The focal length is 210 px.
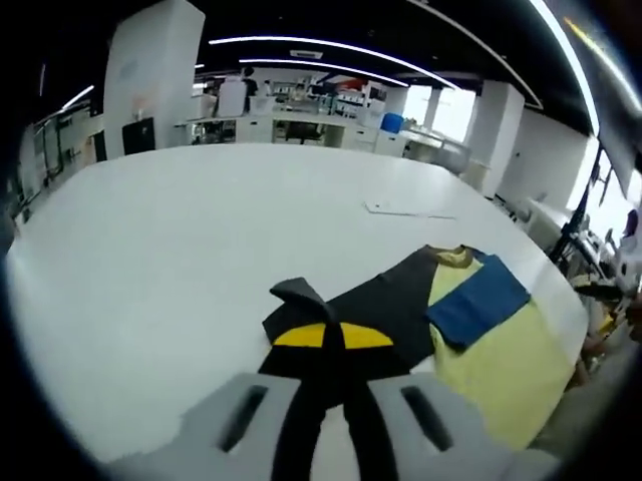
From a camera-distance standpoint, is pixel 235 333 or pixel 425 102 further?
pixel 425 102

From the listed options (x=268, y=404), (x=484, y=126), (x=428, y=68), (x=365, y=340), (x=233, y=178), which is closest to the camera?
(x=268, y=404)

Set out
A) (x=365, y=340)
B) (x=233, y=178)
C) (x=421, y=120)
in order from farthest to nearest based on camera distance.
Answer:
(x=421, y=120)
(x=233, y=178)
(x=365, y=340)

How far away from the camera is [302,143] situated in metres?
3.049

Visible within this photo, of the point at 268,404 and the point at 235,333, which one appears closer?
the point at 268,404

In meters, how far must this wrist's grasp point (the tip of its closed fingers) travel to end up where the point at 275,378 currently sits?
0.064

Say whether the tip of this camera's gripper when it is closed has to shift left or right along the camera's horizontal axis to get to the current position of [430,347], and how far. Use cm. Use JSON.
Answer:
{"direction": "right", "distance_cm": 13.1}

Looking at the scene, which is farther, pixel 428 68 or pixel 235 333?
pixel 428 68

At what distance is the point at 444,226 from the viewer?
0.501 metres

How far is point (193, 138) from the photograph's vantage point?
2.020m

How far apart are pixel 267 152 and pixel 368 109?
1.928 meters

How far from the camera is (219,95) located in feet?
5.200

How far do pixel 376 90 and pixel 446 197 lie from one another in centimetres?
508.8

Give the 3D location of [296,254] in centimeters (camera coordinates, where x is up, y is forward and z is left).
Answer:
(-3.0, 33.4, 5.5)

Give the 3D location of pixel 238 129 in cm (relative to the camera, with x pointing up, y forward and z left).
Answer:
(108.8, 183.9, 95.6)

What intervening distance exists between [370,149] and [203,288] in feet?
8.025

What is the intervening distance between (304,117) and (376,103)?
2.931 ft

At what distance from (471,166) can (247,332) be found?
4264 mm

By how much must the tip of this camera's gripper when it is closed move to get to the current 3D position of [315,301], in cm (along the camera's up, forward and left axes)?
(0.8, 0.7, 0.7)

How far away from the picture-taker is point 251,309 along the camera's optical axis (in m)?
0.238

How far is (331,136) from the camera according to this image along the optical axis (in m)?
2.588

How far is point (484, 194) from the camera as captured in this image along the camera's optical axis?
355.5 cm

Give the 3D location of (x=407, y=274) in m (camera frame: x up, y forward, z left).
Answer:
(-0.065, 0.330, -0.127)

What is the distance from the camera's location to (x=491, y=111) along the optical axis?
2836 millimetres

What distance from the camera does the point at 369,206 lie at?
504 millimetres

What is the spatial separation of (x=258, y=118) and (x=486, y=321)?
2.305m

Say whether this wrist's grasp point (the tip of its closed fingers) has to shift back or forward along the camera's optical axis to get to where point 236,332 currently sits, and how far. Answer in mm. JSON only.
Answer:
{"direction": "forward", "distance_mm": 84}
